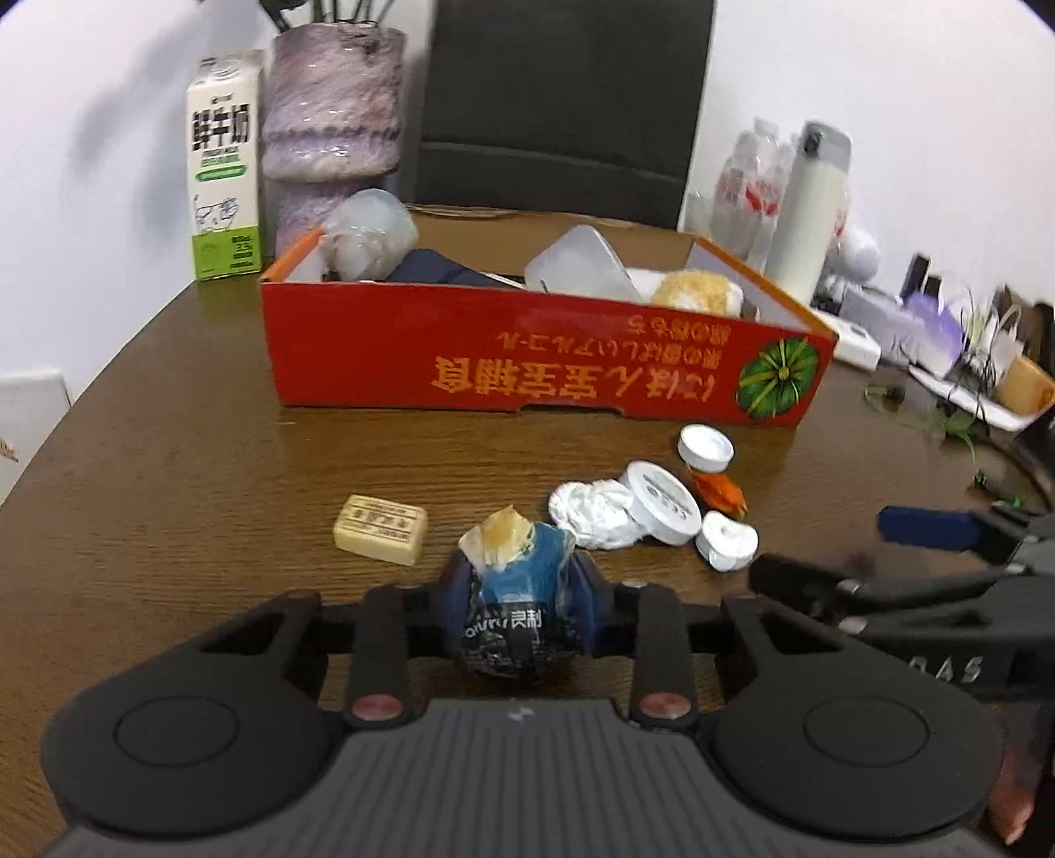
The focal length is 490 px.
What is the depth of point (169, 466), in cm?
19.9
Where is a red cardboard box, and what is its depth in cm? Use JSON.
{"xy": [528, 370], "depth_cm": 24.8}
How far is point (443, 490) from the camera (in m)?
0.21
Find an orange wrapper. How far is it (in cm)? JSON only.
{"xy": [719, 487], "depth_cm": 21.7}
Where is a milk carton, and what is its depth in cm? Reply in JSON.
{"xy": [223, 165], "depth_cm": 34.4}
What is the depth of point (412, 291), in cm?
21.3
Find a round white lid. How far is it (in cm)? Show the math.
Location: (661, 512)
Edges: (626, 468), (693, 538)
Span in pixels = sqrt((693 - 626)^2 + (538 - 468)^2) = 97 px
Actual span ≈ 4.0 cm
Distance = focal length * actual span / span in pixels = 490 * 4.0 / 97 = 20.2 cm
